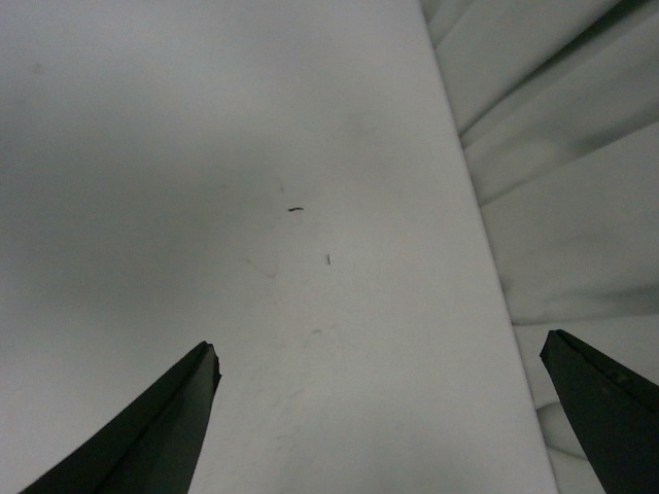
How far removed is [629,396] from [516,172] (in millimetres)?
387

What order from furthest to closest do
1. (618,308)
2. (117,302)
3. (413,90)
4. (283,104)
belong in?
(413,90) → (283,104) → (618,308) → (117,302)

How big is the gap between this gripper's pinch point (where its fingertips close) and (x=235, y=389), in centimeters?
22.8

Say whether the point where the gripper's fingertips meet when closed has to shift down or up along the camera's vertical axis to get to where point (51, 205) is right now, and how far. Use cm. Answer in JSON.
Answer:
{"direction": "up", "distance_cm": 5.4}

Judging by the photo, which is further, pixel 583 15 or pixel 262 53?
pixel 262 53

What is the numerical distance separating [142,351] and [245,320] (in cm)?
7.6

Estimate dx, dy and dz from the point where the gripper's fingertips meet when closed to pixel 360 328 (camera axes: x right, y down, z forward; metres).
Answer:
(0.020, 0.047, 0.268)

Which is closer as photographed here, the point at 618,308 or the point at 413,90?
the point at 618,308

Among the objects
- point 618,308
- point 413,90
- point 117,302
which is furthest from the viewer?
point 413,90

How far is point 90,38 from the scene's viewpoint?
32.2 centimetres

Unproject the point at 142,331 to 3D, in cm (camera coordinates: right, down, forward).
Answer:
(-12.7, 5.4, 27.7)

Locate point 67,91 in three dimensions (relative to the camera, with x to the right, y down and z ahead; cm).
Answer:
(-19.4, -11.9, 30.1)

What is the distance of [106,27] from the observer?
332 millimetres

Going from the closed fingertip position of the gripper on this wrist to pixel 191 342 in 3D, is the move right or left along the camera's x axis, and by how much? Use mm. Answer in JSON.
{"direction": "left", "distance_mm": 107}

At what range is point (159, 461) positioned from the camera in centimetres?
7.5

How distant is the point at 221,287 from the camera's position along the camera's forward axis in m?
0.316

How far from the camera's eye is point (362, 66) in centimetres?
47.5

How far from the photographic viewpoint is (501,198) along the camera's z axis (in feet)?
1.437

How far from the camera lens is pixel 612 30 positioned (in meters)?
0.330

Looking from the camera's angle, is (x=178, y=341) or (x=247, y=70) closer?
(x=178, y=341)

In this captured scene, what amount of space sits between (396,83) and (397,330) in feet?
0.980

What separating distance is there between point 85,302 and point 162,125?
0.505 feet

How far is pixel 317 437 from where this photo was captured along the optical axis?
12.61 inches

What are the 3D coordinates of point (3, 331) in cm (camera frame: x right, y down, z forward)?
(-19.1, 4.7, 23.8)

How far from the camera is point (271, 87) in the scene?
401 mm

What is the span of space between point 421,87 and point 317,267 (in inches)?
11.67

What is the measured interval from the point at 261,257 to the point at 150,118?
143mm
